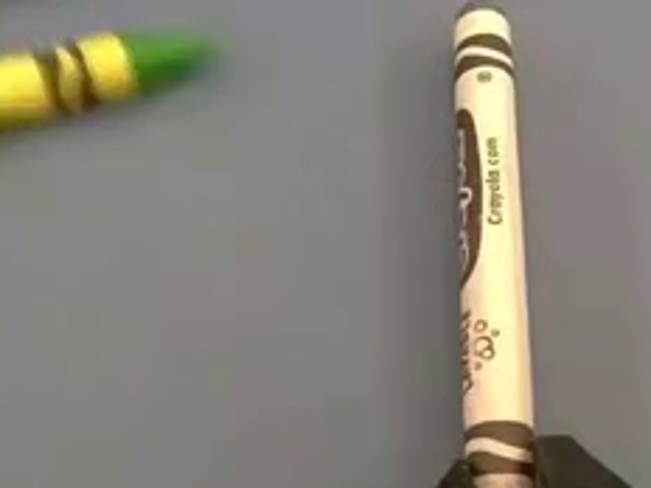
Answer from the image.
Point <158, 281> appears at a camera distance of 122 mm.
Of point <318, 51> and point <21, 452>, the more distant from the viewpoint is point <318, 51>.
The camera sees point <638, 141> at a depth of 140 mm.
